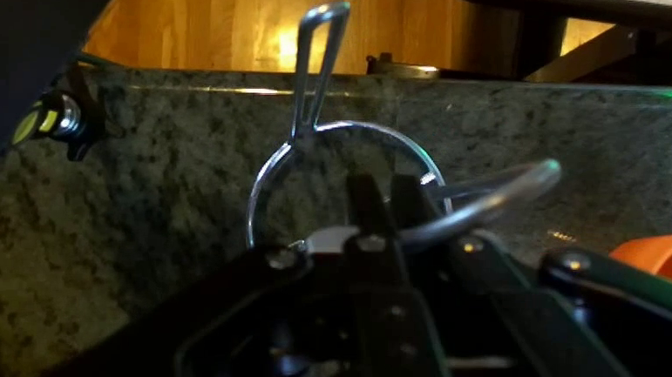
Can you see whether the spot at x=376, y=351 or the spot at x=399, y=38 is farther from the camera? The spot at x=399, y=38
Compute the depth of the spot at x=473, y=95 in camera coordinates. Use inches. 16.5 inches
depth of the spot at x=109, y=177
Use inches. 16.3 inches
